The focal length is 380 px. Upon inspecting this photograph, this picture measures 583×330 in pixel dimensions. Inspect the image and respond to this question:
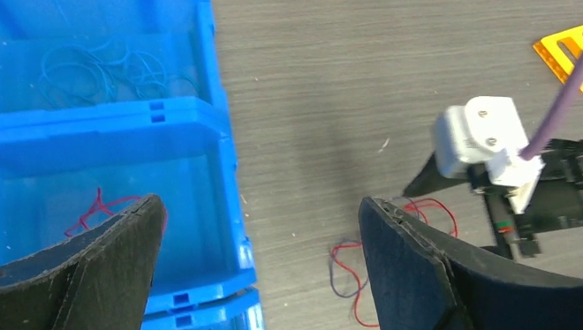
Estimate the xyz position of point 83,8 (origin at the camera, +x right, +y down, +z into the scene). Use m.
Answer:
(-0.209, -0.157, 0.367)

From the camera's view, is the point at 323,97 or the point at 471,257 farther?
the point at 323,97

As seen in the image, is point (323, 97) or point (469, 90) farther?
point (469, 90)

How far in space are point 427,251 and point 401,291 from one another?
0.069 ft

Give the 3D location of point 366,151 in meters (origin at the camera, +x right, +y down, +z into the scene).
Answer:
(0.090, -0.017, 0.470)

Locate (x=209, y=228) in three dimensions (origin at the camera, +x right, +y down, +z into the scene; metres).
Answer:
(-0.087, 0.067, 0.402)

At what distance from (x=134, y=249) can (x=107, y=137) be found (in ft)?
0.744

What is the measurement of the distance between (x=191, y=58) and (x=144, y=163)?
0.440 ft

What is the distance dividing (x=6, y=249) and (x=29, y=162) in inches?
3.65

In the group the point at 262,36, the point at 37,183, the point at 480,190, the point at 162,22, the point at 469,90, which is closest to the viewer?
the point at 480,190

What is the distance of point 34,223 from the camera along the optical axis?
36.0cm

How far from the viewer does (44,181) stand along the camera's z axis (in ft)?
1.214

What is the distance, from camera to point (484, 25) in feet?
1.849

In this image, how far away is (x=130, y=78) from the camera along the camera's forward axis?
0.415 meters

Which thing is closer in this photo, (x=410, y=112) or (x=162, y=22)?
(x=162, y=22)

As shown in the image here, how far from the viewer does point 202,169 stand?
413mm

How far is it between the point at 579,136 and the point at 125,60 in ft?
2.032

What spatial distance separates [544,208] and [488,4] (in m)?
0.426

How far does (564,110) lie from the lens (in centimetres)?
18.8

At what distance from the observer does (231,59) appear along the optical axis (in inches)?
17.82

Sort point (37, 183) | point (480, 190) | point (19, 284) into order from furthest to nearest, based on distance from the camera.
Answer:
point (37, 183) → point (480, 190) → point (19, 284)

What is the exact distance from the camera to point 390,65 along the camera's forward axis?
507mm

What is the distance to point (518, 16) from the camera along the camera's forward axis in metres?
0.584
